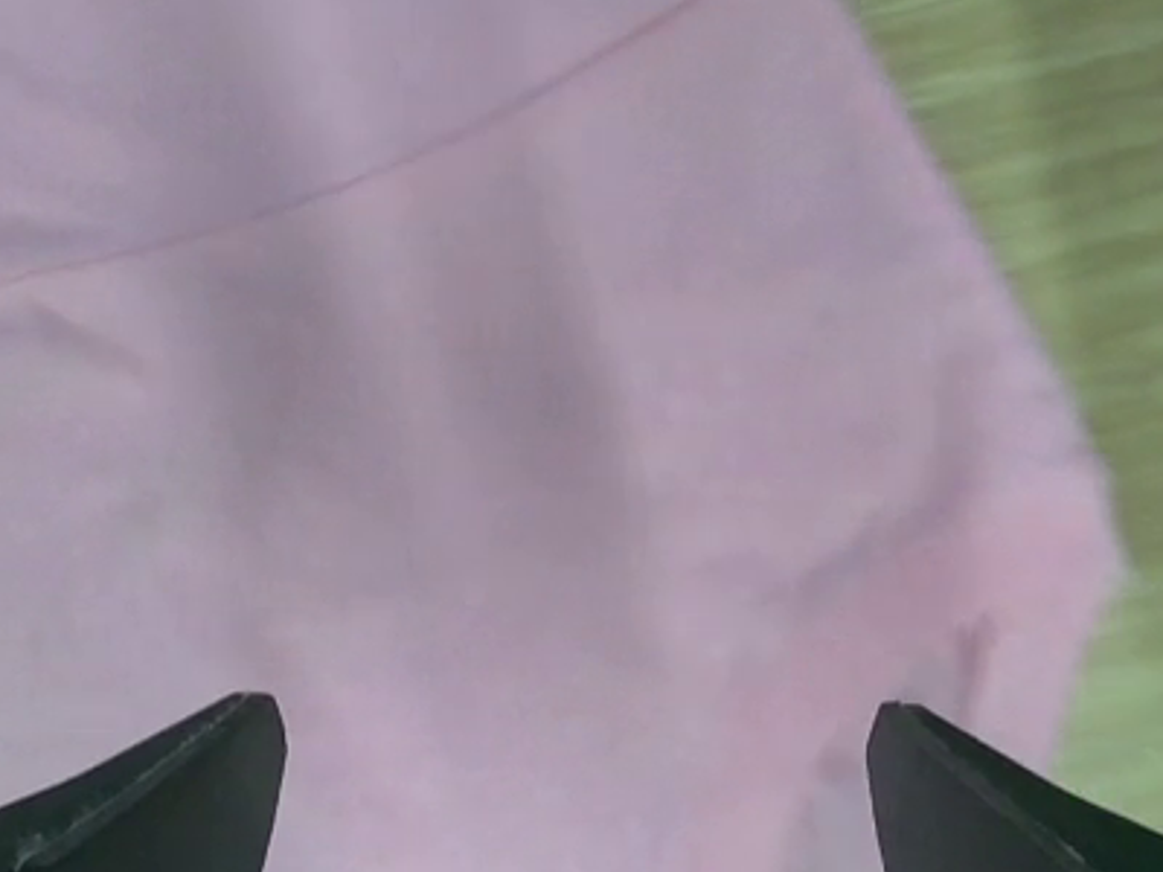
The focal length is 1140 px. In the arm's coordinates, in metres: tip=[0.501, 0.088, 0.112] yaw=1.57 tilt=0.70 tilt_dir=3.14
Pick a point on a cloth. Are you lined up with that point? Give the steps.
Cloth: pixel (449, 324)
Going straight down, the gripper lands at: (571, 606)
Gap right in the image ≈ -0.024 m
Gap up in the image ≈ 0.056 m
Image right, in the arm's axes = (cos(yaw), sin(yaw)) = (cos(1.57), sin(1.57)) = (0.001, 1.000)
Image up, in the arm's axes = (-sin(yaw), cos(yaw)) = (-1.000, 0.001)
Move = gap right × image right + gap up × image up = -0.024 × (0.001, 1.000) + 0.056 × (-1.000, 0.001) = (-0.056, -0.024) m
Target = tip + move = (0.501, 0.088) + (-0.056, -0.024) = (0.445, 0.064) m
Distance to move = √((-0.056)² + (-0.024)²) = 0.061 m
Lined up (within 0.02 m)? 0.061 ≥ 0.02, so no
